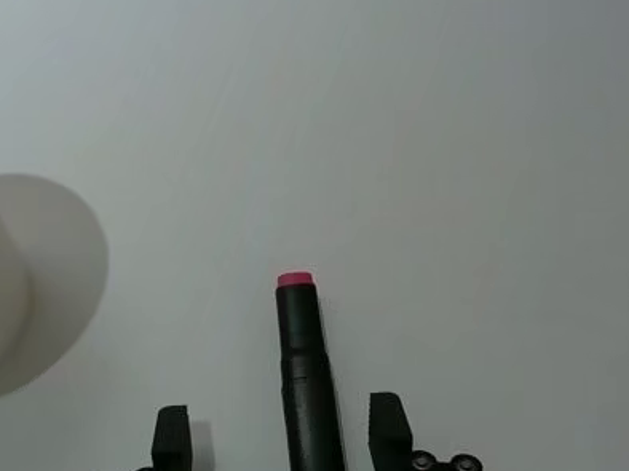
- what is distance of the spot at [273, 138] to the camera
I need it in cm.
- 26.1 centimetres.
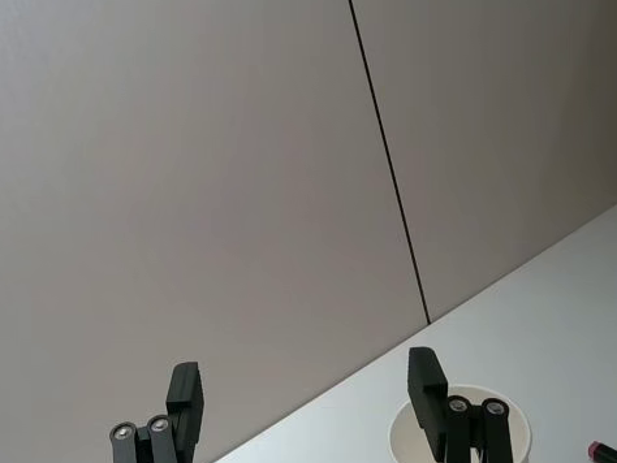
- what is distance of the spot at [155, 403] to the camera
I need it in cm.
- 47.1 centimetres.
